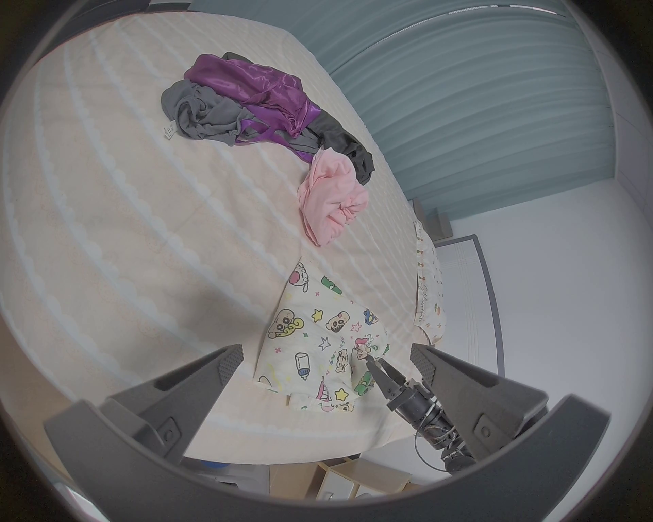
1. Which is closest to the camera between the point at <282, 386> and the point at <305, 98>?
the point at <282, 386>
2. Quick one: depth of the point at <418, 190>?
approximately 143.4 cm
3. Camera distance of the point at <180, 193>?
approximately 18.0 cm
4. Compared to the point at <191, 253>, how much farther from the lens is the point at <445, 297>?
approximately 89.8 cm
